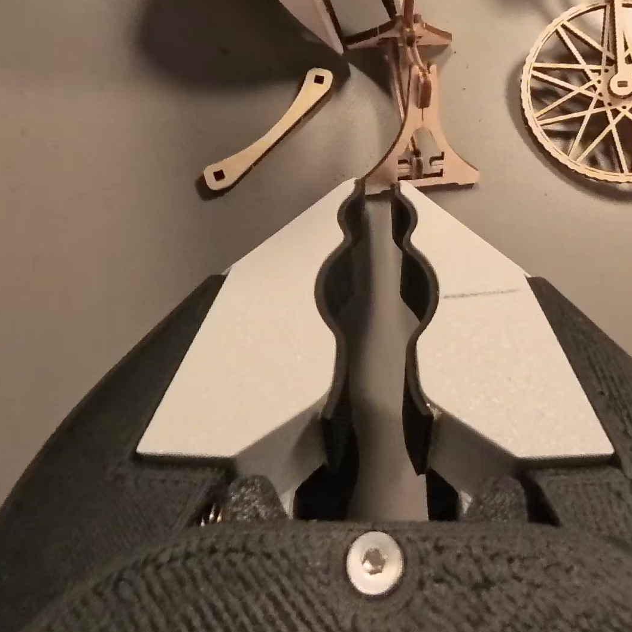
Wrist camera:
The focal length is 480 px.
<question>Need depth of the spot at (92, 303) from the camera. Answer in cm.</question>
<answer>15.4 centimeters.</answer>
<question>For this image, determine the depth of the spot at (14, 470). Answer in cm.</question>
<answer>15.0 centimeters.</answer>
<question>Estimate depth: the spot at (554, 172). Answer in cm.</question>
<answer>14.9 centimeters.</answer>
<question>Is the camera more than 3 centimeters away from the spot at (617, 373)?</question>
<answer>Yes.</answer>
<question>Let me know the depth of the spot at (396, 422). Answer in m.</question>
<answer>0.145 meters.</answer>
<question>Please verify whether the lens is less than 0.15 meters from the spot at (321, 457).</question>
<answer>Yes.</answer>
